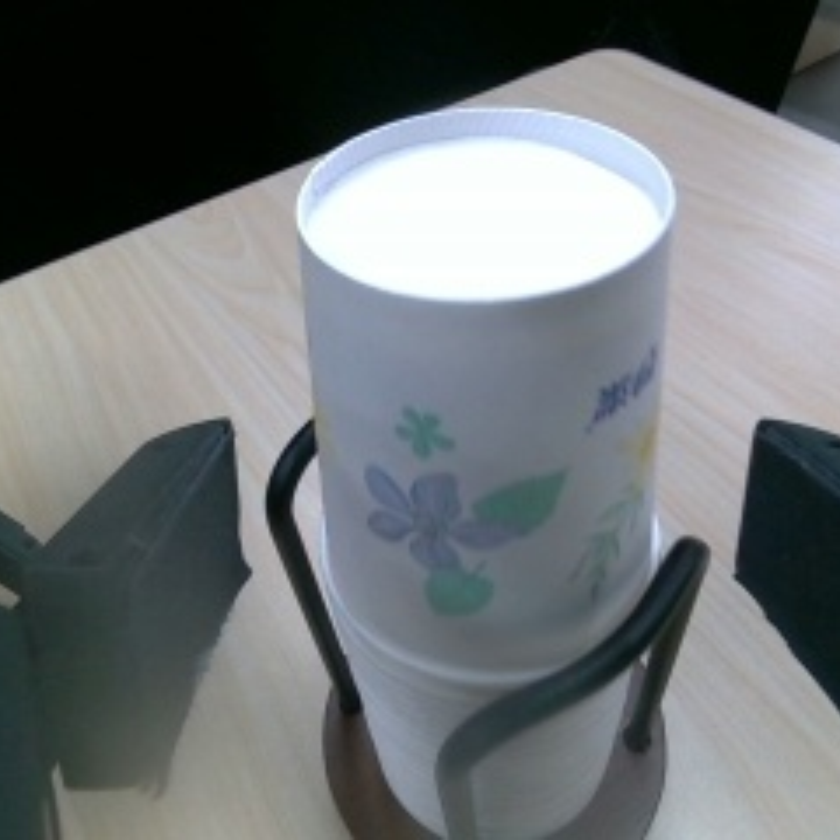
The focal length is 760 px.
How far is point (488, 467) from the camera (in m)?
0.112
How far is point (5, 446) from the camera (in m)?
0.356
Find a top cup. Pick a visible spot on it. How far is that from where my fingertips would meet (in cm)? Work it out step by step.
Where the fingertips would meet: at (482, 463), depth ≈ 11.2 cm
Top cup: at (488, 215), depth ≈ 11.6 cm
Ahead = object depth - fingertip depth = 11.6 - 11.2 = 0.4 cm
Right of the fingertips ≈ 0.1 cm
Down from the fingertips ≈ -3.8 cm
Total distance = sqrt(ahead^2 + right^2 + down^2) = sqrt(0.4^2 + 0.1^2 + (-3.8)^2) = 3.8 cm
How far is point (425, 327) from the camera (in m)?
0.100
